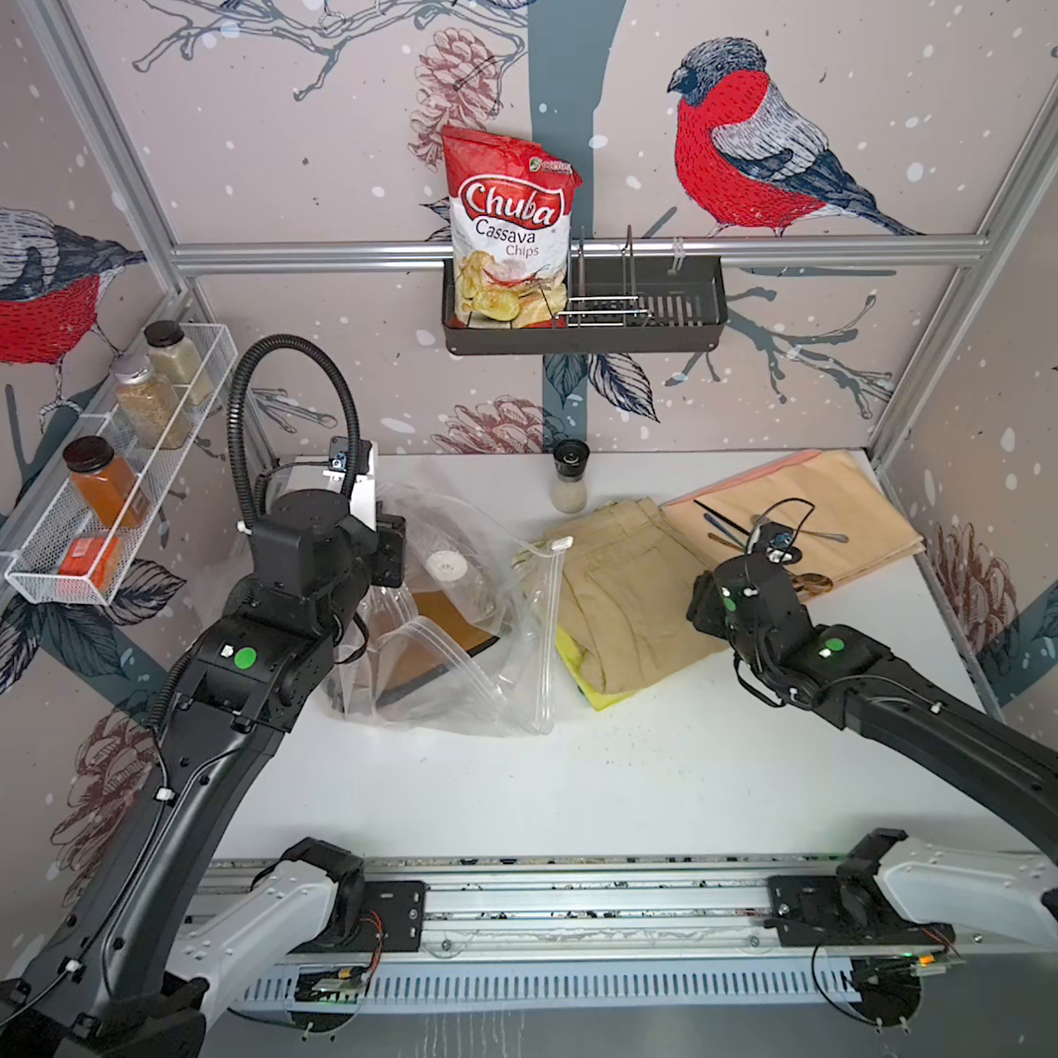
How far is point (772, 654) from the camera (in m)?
0.606
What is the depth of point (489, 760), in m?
0.867
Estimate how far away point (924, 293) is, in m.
1.062
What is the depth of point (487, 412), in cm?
122.5
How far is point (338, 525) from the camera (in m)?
0.478
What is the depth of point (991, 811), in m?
0.479
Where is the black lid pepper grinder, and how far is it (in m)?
(570, 454), 1.078 m
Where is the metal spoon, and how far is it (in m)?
(836, 536), 1.120 m
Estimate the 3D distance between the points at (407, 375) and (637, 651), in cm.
64.3
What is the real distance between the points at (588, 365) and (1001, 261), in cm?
63.9
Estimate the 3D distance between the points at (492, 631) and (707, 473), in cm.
54.6
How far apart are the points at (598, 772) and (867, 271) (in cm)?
87.3
